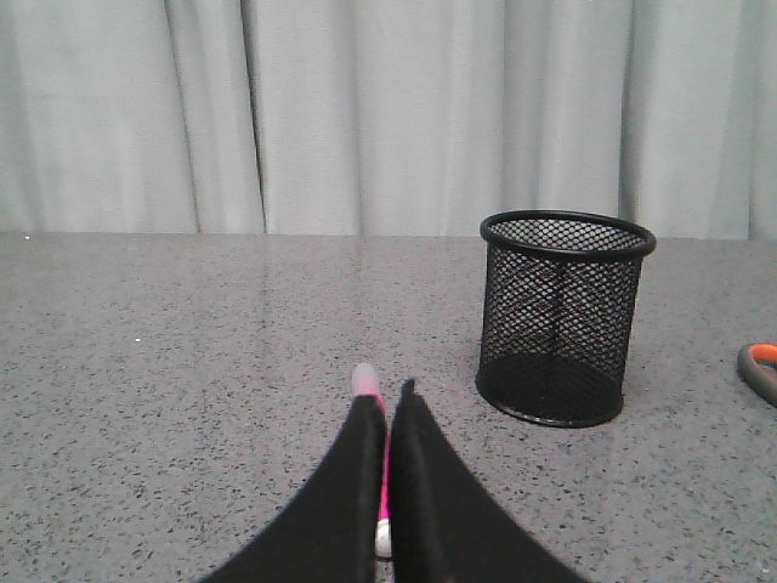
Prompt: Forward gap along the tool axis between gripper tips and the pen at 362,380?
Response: Estimated 0.193m.

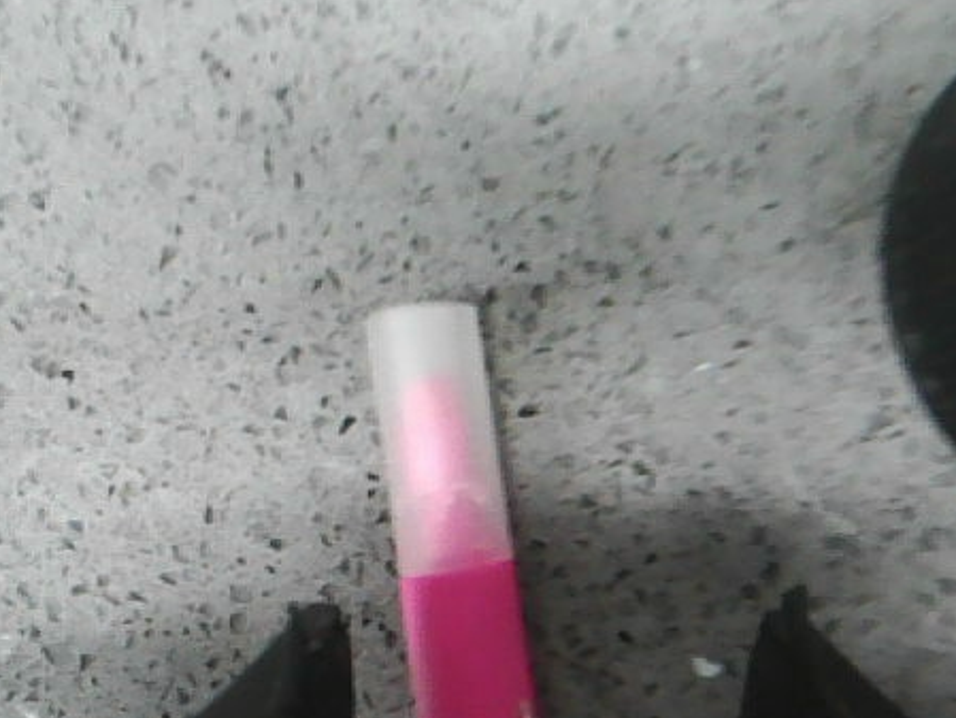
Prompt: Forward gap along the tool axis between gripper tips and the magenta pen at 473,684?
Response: Estimated 0.011m.

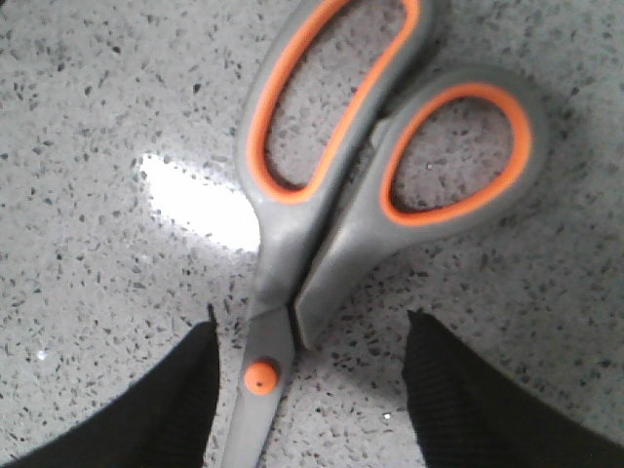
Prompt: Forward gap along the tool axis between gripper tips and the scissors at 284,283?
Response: Estimated 0.021m.

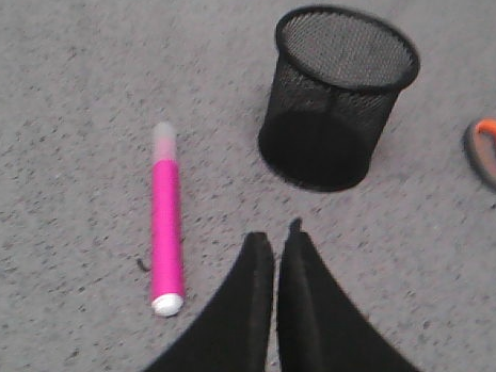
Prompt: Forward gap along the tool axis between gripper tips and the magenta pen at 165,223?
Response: Estimated 0.161m.

